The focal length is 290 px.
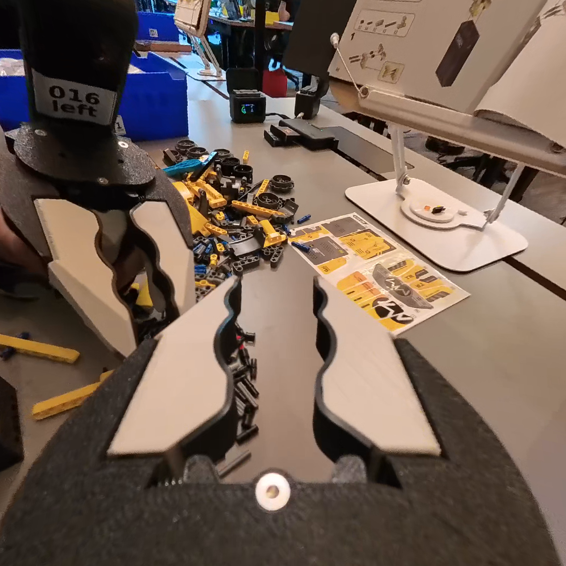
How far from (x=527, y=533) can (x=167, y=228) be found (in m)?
0.194

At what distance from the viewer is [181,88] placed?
545 millimetres

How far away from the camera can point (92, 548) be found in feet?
0.136

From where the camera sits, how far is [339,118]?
31.40 inches

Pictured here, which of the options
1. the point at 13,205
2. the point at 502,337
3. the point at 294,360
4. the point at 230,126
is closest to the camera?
the point at 13,205

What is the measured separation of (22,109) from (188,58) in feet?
4.994

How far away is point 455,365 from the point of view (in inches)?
9.66

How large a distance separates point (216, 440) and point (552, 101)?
0.310 meters

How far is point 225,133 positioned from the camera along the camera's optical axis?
641mm

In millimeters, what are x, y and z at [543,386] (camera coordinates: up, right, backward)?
(-87, 216, -236)

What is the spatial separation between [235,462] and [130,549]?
148 mm

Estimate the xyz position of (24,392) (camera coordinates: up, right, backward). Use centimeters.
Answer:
(-7.8, -18.2, -19.8)

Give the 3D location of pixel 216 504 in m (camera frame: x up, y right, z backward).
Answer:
(-0.039, -0.011, -0.047)

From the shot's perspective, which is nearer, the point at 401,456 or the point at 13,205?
the point at 401,456

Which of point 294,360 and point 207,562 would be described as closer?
point 207,562

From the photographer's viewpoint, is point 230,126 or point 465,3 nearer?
point 465,3

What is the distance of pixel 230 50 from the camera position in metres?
4.138

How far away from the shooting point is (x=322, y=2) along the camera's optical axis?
38.0cm

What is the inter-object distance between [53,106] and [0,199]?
0.222ft

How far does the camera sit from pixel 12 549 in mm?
44

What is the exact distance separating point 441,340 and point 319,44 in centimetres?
37.7

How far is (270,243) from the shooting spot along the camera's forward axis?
344 mm

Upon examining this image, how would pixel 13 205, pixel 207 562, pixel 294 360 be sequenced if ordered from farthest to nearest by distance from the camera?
pixel 294 360, pixel 13 205, pixel 207 562
